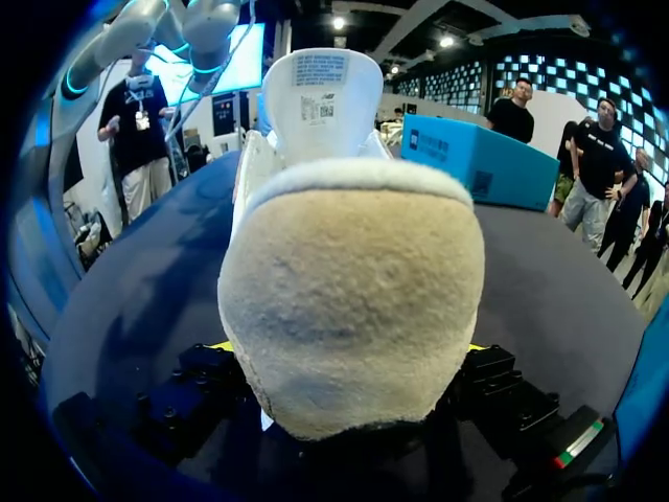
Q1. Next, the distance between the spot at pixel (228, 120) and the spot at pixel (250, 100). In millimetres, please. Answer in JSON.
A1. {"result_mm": 762}

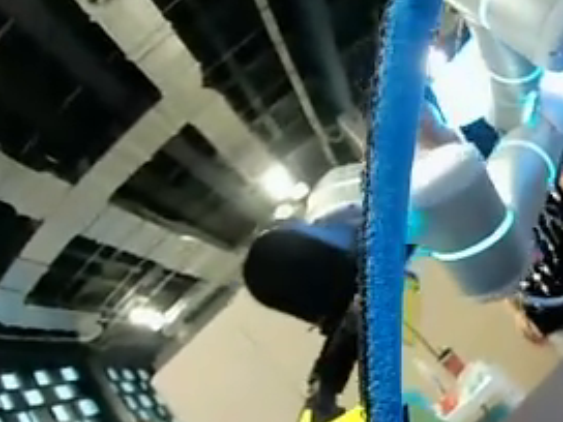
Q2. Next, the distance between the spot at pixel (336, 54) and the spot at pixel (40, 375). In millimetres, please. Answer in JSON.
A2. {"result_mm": 8180}

